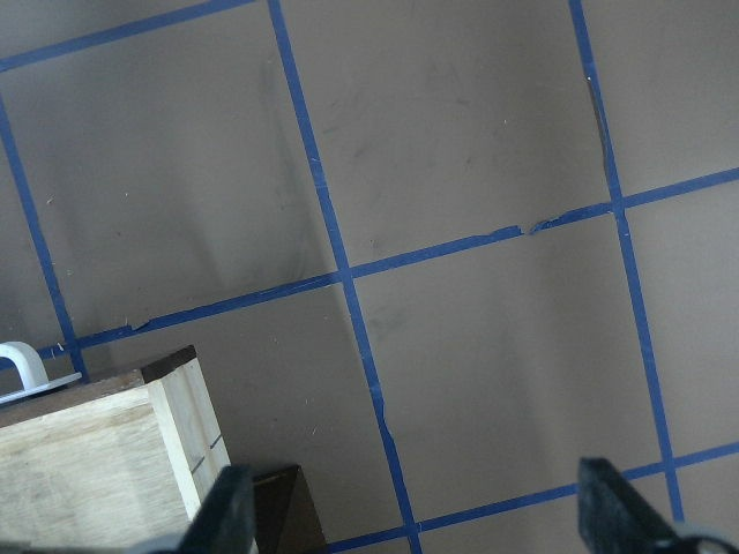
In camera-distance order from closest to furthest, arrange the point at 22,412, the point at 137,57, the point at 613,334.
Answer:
the point at 22,412 → the point at 137,57 → the point at 613,334

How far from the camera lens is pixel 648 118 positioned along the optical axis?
444 mm

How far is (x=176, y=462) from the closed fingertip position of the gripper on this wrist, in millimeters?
187

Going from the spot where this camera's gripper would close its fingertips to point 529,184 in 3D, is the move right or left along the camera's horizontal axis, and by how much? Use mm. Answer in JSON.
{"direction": "right", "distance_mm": 121}

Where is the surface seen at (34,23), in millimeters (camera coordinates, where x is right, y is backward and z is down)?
(-272, -430, -207)

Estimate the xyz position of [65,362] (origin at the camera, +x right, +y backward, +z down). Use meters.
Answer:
(-0.266, -0.465, 0.073)

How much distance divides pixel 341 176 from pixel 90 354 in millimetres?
266

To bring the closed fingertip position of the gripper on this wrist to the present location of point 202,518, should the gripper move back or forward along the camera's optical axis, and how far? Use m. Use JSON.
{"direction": "back", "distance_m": 0.044}

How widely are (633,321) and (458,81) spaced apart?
0.254 meters

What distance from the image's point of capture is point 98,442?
346mm

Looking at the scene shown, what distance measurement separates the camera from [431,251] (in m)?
0.456

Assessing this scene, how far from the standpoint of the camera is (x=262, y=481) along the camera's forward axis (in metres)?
0.467

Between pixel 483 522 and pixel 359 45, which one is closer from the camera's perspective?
pixel 359 45

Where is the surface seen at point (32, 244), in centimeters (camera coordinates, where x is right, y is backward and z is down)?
(-28.6, -45.2, -3.0)

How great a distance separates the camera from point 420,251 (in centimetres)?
45.6

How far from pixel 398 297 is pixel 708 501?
1.116ft

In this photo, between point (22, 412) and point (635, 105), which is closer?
point (22, 412)

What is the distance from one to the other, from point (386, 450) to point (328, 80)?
0.322m

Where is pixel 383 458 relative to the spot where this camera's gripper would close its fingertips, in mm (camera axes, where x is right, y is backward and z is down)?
(-1, -317, 102)

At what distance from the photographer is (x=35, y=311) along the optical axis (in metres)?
0.459

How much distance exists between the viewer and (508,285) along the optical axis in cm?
46.0

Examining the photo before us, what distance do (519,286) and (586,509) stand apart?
0.332 m

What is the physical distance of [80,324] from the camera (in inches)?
18.14

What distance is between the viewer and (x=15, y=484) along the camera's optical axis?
0.349 meters

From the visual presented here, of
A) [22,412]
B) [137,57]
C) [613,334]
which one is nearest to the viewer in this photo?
[22,412]

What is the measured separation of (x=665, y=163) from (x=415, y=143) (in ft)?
0.692

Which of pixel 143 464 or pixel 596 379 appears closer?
pixel 143 464
